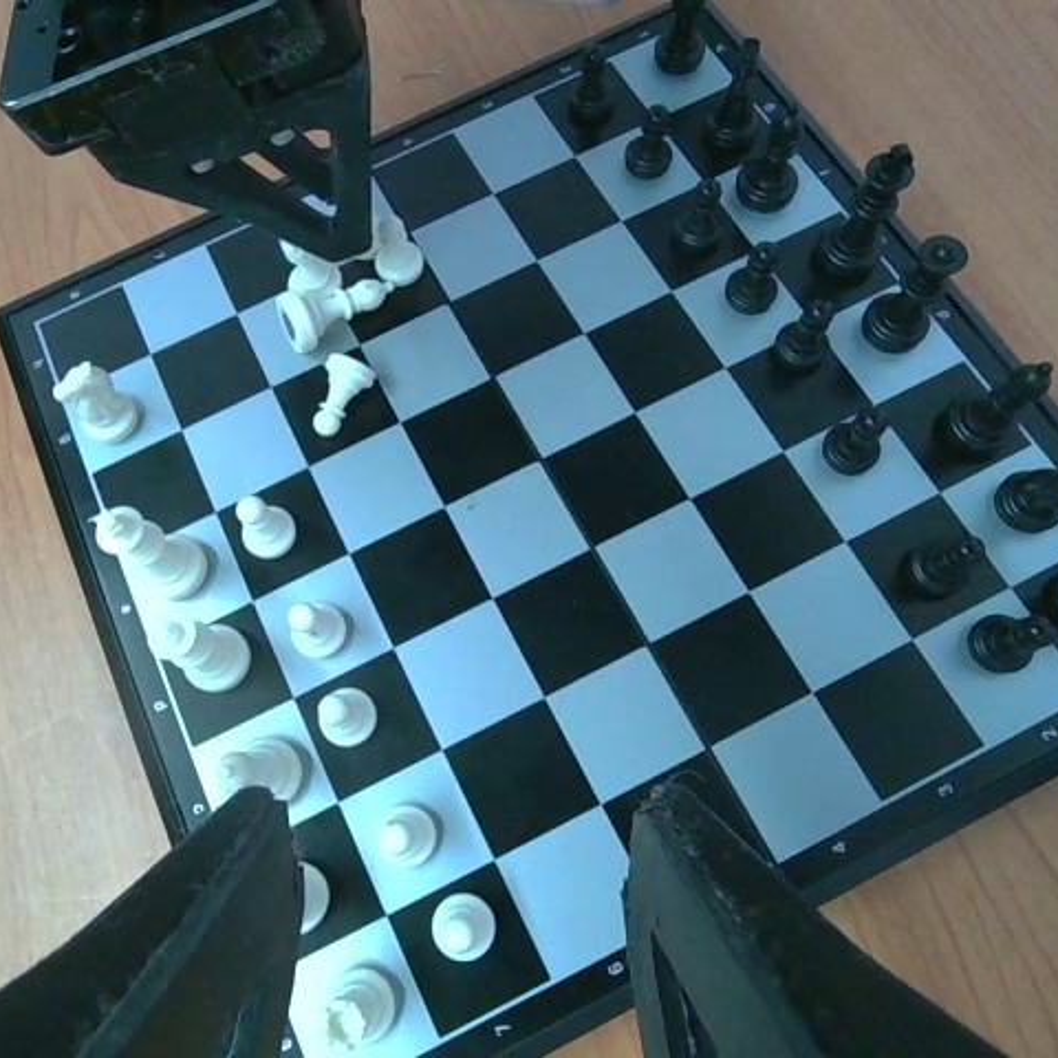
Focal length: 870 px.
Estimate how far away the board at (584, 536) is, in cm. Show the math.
Actual span ≈ 28.1 cm
Opposite edges: (138, 742), (1001, 344)
Span in the image = √((1001 − 138)² + (742 − 344)²) = 950 px
Distance from the camera = focal length × actual span / span in the image = 870 × 28.1 / 950 = 25.7 cm
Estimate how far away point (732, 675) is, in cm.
23.5
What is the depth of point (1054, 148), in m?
0.30
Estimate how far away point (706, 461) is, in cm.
25.6
